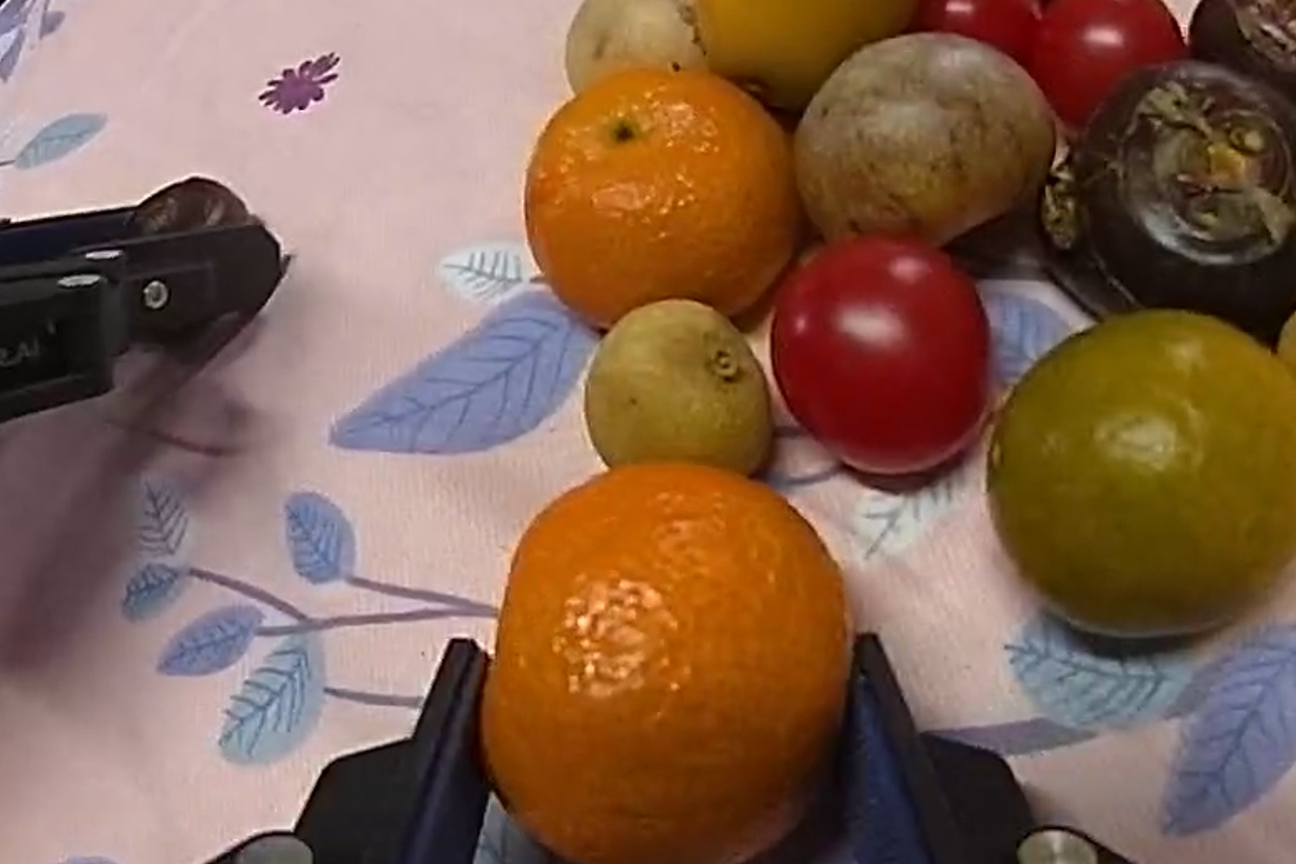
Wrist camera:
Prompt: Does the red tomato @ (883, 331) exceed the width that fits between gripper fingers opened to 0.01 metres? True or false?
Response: true

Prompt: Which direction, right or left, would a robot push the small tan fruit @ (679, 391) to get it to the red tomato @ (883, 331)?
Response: right

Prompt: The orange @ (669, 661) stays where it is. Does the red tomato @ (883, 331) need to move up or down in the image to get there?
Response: down

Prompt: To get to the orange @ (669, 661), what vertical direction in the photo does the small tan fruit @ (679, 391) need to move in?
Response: down

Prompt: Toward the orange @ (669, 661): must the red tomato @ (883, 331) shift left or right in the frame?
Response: left

